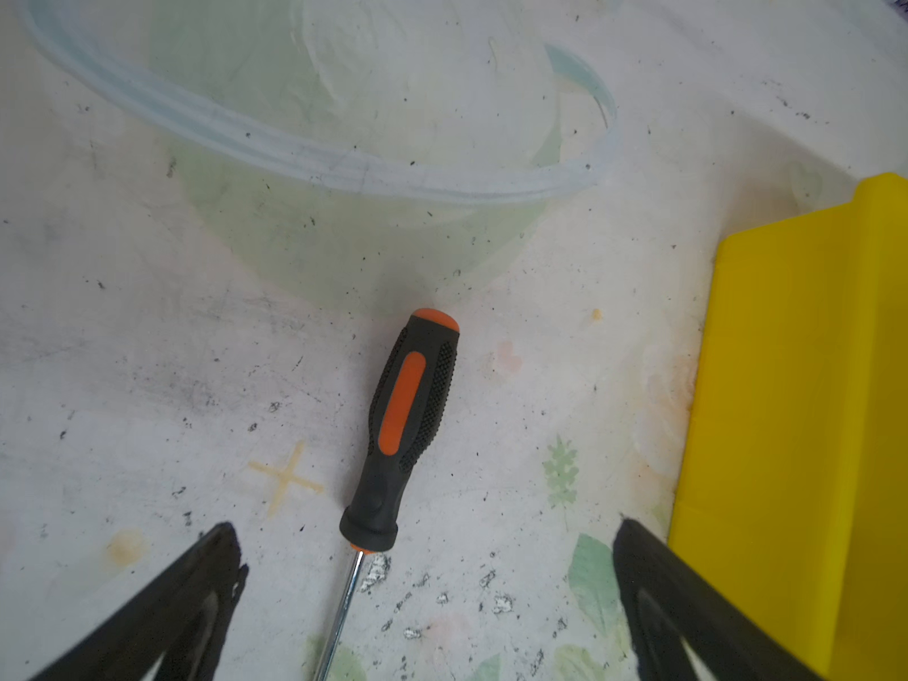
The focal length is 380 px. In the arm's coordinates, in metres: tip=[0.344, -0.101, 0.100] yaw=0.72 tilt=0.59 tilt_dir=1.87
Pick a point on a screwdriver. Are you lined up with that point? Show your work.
Screwdriver: at (404, 413)
Going straight down, the gripper lands at: (383, 473)
Error right in the image ≈ 0.007 m
Error up in the image ≈ 0.023 m
Image right, in the arm's axes = (cos(yaw), sin(yaw)) = (cos(0.72), sin(0.72)) = (0.752, 0.659)
Image up, in the arm's axes = (-sin(yaw), cos(yaw)) = (-0.659, 0.752)
Move = error right × image right + error up × image up = 0.007 × (0.752, 0.659) + 0.023 × (-0.659, 0.752) = (-0.010, 0.022) m
Goal = tip + move = (0.344, -0.101) + (-0.010, 0.022) = (0.334, -0.079) m
Length of the move = √((-0.010)² + 0.022²) = 0.024 m
Lined up (within 0.02 m)? 0.024 ≥ 0.02, so no
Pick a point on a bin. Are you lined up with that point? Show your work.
Bin: at (841, 413)
Going straight down, the gripper lands at: (383, 473)
Error right in the image ≈ 0.181 m
Error up in the image ≈ 0.022 m
Image right, in the arm's axes = (cos(yaw), sin(yaw)) = (cos(0.72), sin(0.72)) = (0.752, 0.659)
Image up, in the arm's axes = (-sin(yaw), cos(yaw)) = (-0.659, 0.752)
Move = error right × image right + error up × image up = 0.181 × (0.752, 0.659) + 0.022 × (-0.659, 0.752) = (0.122, 0.136) m
Goal = tip + move = (0.344, -0.101) + (0.122, 0.136) = (0.466, 0.035) m
Length of the move = √(0.122² + 0.136²) = 0.183 m
Lined up (within 0.02 m)? 0.183 ≥ 0.02, so no
